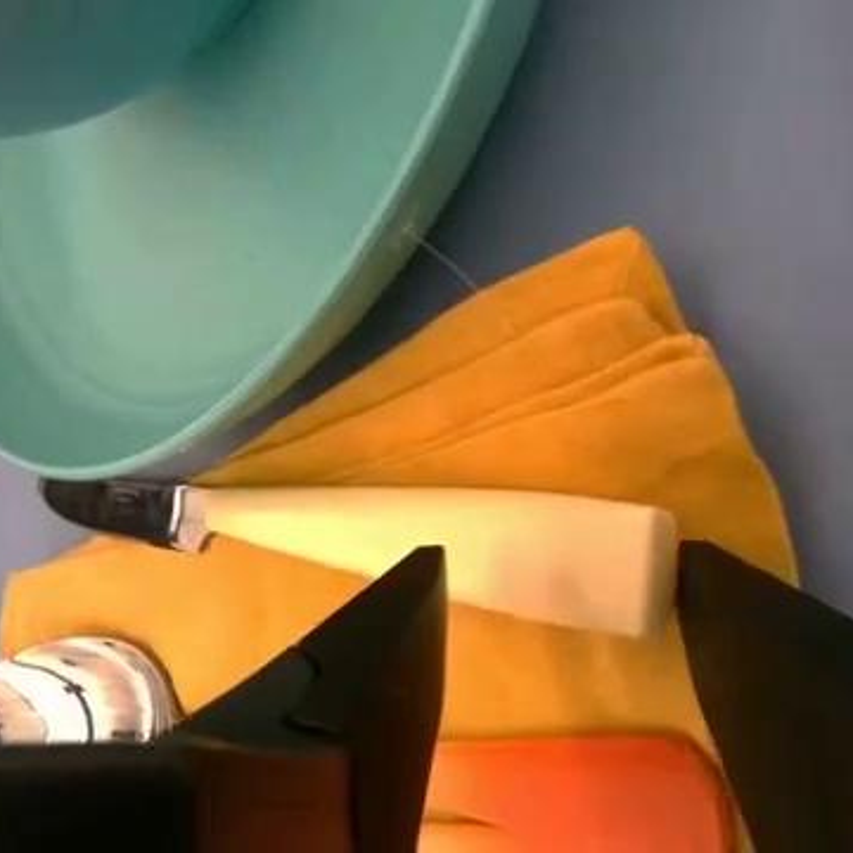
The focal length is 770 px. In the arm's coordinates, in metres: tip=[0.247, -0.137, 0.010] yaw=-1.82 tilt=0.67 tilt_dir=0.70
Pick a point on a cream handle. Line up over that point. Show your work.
Cream handle: at (512, 548)
Spot straight below the gripper: (553, 568)
Gap right in the picture ≈ -0.007 m
Gap up in the picture ≈ 0.001 m
Picture right, in the arm's axes = (cos(yaw), sin(yaw)) = (cos(-1.82), sin(-1.82)) = (-0.247, -0.969)
Picture up, in the arm's axes = (-sin(yaw), cos(yaw)) = (0.969, -0.247)
Move = gap right * picture right + gap up * picture up = -0.007 * (-0.247, -0.969) + 0.001 * (0.969, -0.247) = (0.003, 0.007) m
Target = tip + move = (0.247, -0.137) + (0.003, 0.007) = (0.250, -0.130) m
Distance to move = sqrt(0.003^2 + 0.007^2) = 0.008 m
Lined up before the move (within 0.02 m)? 0.008 < 0.02, so yes
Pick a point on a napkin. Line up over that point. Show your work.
Napkin: at (524, 463)
Spot straight below the gripper: (553, 568)
Gap right in the picture ≈ -0.010 m
Gap up in the picture ≈ 0.014 m
Picture right, in the arm's axes = (cos(yaw), sin(yaw)) = (cos(-1.82), sin(-1.82)) = (-0.247, -0.969)
Picture up, in the arm's axes = (-sin(yaw), cos(yaw)) = (0.969, -0.247)
Move = gap right * picture right + gap up * picture up = -0.010 * (-0.247, -0.969) + 0.014 * (0.969, -0.247) = (0.016, 0.006) m
Target = tip + move = (0.247, -0.137) + (0.016, 0.006) = (0.263, -0.131) m
Distance to move = sqrt(0.016^2 + 0.006^2) = 0.017 m
Lined up before the move (within 0.02 m)? 0.017 < 0.02, so yes
